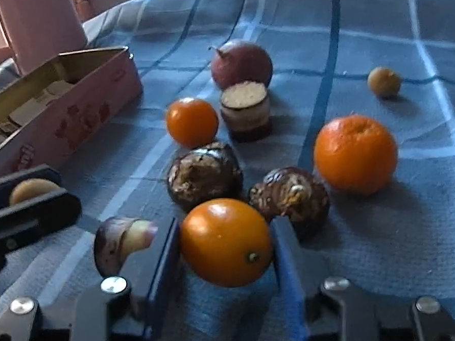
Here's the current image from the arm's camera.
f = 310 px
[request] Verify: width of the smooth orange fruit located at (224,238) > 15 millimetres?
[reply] yes
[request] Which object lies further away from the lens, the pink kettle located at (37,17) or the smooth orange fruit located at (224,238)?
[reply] the pink kettle
